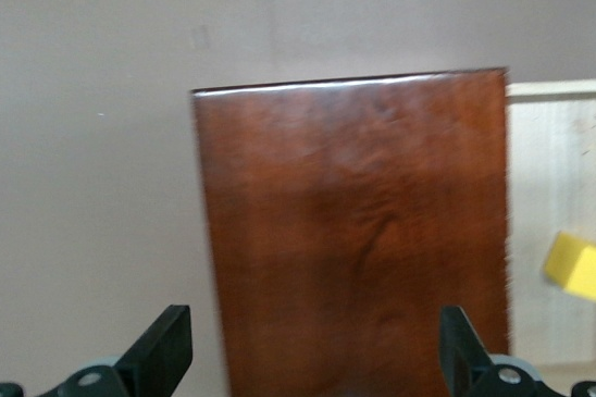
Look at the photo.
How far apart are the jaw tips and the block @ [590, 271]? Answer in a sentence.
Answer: From the fingertips, the distance to the block @ [590, 271] comes to 349 millimeters.
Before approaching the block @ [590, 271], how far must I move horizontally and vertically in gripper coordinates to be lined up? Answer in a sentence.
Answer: The sideways and vertical offset from the gripper's axis to the block @ [590, 271] is 249 millimeters to the right and 65 millimeters down.
